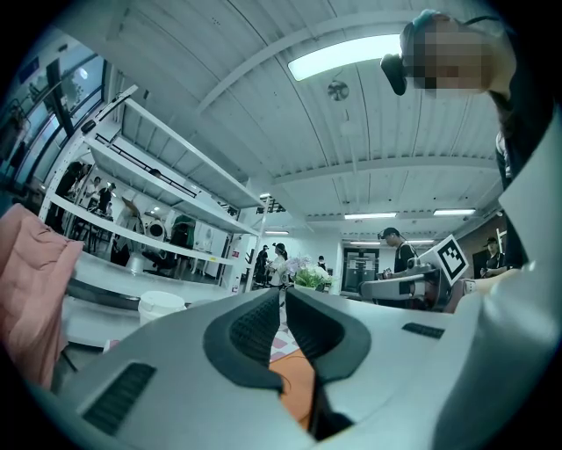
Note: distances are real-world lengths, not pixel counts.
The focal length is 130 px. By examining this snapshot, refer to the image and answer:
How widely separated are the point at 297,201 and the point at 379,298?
3535 mm

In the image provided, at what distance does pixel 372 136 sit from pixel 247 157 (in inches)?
80.88

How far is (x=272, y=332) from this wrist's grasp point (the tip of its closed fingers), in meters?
0.04

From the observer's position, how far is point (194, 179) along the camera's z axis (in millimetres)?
1444

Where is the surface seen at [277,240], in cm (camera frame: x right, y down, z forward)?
(-11.7, 63.7, 511.8)

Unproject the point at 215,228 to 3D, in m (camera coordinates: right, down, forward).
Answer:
(-0.925, 0.057, 1.767)

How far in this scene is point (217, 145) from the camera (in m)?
1.80

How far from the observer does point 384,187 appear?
7.634ft

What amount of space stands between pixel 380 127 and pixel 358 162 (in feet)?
2.27

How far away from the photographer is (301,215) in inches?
161.59

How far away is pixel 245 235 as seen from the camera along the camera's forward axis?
6.236 ft

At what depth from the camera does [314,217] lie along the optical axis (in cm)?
415.5

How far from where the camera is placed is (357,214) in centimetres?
282.6

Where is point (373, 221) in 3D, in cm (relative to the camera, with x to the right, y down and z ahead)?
(298.5, -6.8, 376.8)

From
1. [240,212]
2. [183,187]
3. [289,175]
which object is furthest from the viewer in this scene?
[183,187]

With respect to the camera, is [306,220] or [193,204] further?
[306,220]

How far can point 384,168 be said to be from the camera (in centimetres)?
168.0

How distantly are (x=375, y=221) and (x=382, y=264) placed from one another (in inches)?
87.91

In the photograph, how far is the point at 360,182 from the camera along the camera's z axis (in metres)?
2.38

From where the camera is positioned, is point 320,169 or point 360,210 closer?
point 320,169

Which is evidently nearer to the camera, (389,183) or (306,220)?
(389,183)

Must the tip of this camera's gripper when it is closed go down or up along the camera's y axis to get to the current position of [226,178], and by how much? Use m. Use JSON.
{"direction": "up", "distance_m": 0.532}

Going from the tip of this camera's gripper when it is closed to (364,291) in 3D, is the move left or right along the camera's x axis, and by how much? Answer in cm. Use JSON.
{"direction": "right", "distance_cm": 12.4}

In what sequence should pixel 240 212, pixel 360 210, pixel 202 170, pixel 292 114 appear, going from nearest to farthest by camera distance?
pixel 202 170
pixel 292 114
pixel 240 212
pixel 360 210

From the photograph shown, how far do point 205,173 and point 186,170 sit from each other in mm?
260

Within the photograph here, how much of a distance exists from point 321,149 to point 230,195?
5.148 ft

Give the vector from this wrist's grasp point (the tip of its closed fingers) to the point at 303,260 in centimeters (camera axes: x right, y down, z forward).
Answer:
(8.8, 10.4, 44.3)
